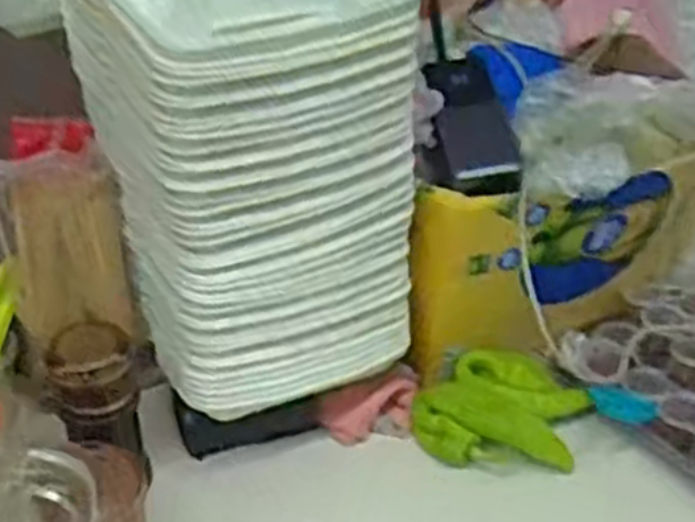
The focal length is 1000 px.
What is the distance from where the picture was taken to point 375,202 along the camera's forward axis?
71.0 centimetres

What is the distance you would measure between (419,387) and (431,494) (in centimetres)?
10.1

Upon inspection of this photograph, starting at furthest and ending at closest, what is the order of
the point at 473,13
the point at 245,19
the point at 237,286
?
the point at 473,13 > the point at 237,286 > the point at 245,19

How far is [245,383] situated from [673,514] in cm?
33.3

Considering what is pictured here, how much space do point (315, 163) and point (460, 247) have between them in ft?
0.488

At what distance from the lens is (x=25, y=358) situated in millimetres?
793

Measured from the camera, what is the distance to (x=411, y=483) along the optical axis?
747 millimetres

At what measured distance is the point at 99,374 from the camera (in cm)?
67.0

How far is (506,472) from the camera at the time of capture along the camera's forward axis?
754mm

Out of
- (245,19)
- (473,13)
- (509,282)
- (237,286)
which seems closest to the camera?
(245,19)

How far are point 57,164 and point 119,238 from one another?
72mm

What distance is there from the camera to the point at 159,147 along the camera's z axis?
616 millimetres

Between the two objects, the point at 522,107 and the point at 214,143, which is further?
the point at 522,107

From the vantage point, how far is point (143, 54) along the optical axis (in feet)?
1.953

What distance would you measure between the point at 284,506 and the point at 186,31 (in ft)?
1.111

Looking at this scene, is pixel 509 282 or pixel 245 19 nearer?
pixel 245 19

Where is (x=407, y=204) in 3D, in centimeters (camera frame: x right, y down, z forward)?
(4.3, -3.9, 72.0)

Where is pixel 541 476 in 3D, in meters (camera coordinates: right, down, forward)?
(0.148, 0.164, 0.751)

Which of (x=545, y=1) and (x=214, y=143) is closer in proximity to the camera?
(x=214, y=143)

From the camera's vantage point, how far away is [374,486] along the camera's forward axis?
74.5 cm

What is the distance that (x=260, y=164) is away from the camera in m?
0.653

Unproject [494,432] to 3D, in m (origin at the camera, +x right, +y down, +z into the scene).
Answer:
(0.115, 0.134, 0.773)

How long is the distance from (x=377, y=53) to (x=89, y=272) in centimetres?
29.9
